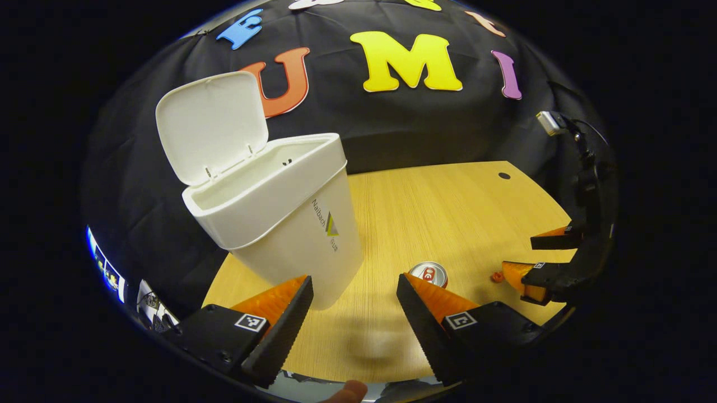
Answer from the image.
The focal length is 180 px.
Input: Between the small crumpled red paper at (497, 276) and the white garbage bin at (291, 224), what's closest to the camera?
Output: white garbage bin
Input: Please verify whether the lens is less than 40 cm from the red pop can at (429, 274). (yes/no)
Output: Yes
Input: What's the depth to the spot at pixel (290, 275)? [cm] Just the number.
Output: 17.8
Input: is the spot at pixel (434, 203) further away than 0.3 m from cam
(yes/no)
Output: Yes
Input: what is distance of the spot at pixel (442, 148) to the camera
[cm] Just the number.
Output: 56.0
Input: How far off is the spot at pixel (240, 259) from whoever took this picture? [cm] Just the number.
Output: 14.1
